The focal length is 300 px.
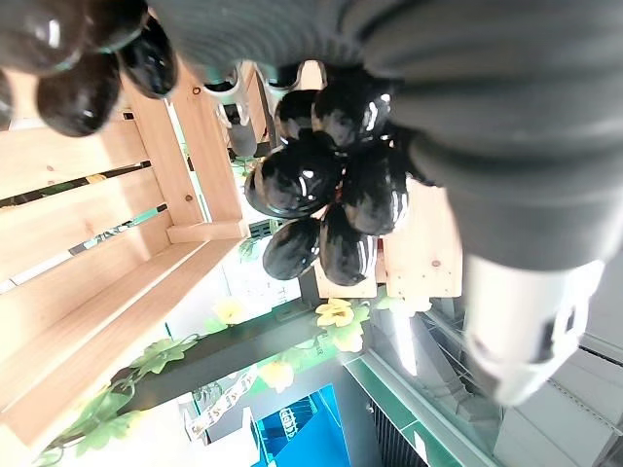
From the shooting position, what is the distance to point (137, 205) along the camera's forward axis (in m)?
0.481

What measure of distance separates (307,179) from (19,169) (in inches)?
16.56

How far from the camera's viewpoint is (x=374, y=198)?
7.5 centimetres

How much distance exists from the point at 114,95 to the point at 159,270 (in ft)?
1.358

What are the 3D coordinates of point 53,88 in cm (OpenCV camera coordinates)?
(-6.7, -4.1, 7.6)

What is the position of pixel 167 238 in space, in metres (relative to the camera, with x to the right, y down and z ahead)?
(-0.264, -0.019, 0.536)

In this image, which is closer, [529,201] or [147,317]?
[529,201]

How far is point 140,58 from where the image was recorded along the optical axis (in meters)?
0.083

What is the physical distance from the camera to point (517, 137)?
0.145 ft

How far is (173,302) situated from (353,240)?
13.23 inches

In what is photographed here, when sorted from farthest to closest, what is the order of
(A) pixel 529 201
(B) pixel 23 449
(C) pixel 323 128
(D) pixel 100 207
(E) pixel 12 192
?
(D) pixel 100 207
(E) pixel 12 192
(B) pixel 23 449
(C) pixel 323 128
(A) pixel 529 201

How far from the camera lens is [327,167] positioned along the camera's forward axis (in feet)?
0.264

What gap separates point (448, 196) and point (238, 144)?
0.122m

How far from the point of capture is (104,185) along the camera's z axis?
431 millimetres

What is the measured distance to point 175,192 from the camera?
51.8cm

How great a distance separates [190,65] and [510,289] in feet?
0.307

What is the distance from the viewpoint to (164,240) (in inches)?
20.80

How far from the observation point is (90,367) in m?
0.276

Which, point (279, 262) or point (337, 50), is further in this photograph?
point (279, 262)

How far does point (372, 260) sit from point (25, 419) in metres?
0.305

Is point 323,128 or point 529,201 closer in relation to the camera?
point 529,201

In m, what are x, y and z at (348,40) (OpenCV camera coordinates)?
(0.006, -0.039, 0.056)

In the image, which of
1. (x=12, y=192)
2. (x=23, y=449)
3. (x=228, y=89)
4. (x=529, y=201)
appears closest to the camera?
(x=529, y=201)
